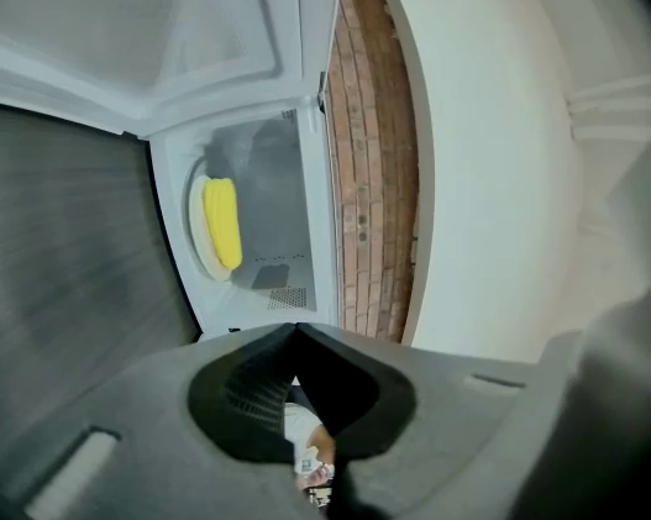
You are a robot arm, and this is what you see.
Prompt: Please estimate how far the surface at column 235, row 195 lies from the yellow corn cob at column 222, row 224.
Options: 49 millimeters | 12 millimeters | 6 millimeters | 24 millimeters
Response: 49 millimeters

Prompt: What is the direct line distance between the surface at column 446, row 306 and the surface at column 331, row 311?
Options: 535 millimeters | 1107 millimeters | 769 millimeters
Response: 769 millimeters

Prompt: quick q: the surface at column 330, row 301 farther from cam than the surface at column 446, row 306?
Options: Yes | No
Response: No

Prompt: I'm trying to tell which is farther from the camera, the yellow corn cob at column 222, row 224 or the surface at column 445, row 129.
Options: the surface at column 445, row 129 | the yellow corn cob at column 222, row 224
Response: the surface at column 445, row 129

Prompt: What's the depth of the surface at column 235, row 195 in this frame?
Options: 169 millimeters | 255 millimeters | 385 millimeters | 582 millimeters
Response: 255 millimeters

